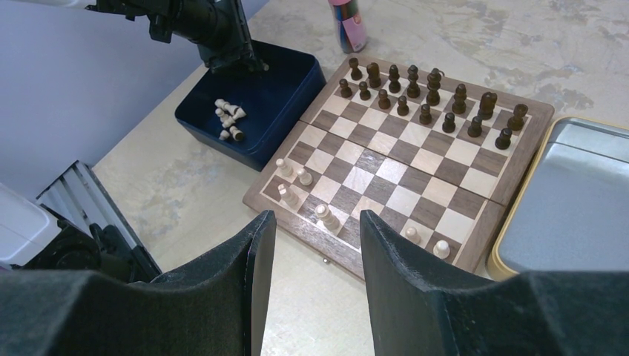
| fingertips nearer the dark blue tray @ (274, 93) or the board @ (435, 179) | the board |
